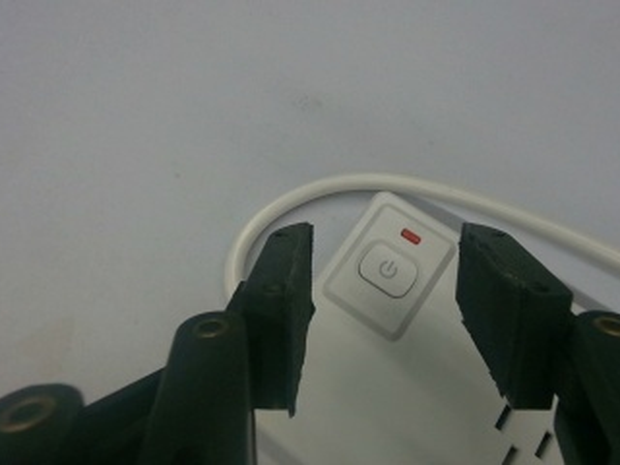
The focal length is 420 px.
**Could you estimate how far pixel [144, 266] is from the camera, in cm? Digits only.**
17.5

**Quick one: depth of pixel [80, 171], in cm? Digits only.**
19.4

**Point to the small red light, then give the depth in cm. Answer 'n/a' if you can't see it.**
[409, 235], 13.6 centimetres

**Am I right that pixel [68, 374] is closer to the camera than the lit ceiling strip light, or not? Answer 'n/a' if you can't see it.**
n/a

